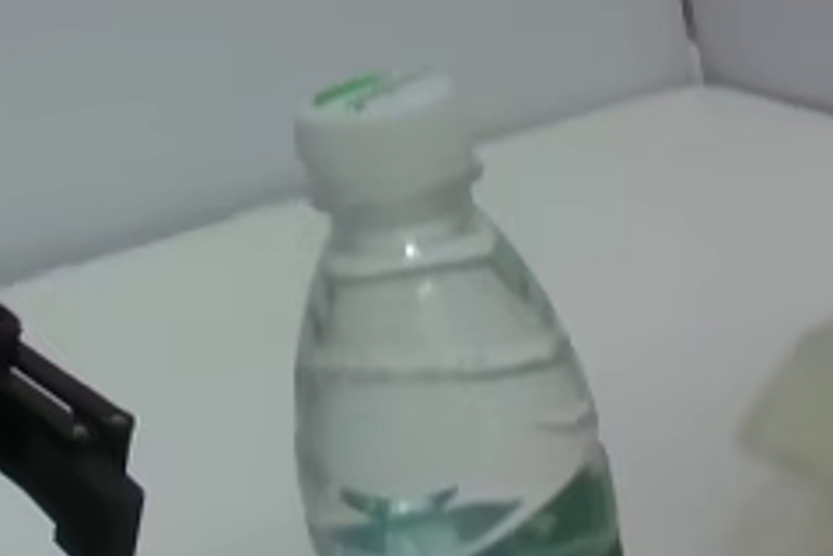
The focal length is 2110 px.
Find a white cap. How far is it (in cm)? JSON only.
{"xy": [379, 134], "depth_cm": 38.5}
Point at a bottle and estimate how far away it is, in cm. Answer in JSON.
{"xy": [456, 491], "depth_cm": 39.3}
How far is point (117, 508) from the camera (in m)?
0.445
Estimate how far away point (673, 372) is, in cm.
69.8
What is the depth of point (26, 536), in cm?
68.6
